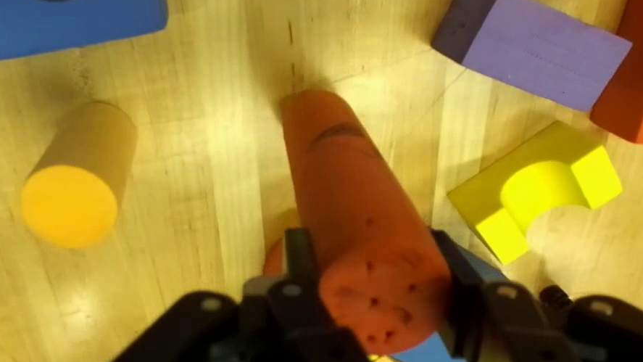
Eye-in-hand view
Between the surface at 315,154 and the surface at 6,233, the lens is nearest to the surface at 315,154.
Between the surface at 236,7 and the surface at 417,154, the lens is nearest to the surface at 236,7.
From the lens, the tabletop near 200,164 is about 28.8 cm away.
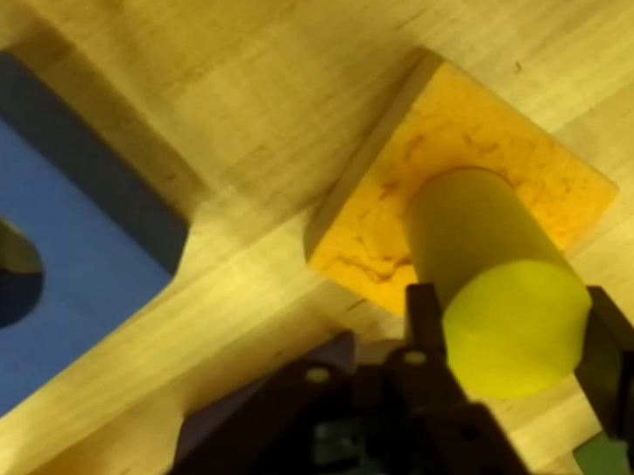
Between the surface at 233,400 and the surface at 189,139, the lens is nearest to the surface at 189,139.
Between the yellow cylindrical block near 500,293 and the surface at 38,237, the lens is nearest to the yellow cylindrical block near 500,293.
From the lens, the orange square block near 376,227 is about 19.7 cm away.
